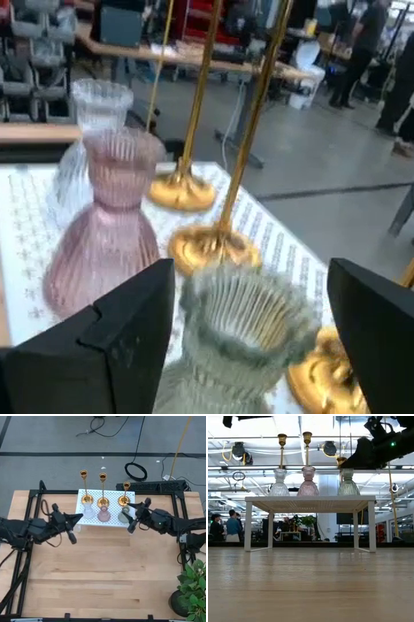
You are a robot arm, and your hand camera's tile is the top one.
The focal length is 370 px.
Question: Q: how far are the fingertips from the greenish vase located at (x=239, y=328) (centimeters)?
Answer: The greenish vase located at (x=239, y=328) is located 1.8 centimeters from the end effector's fingertips.

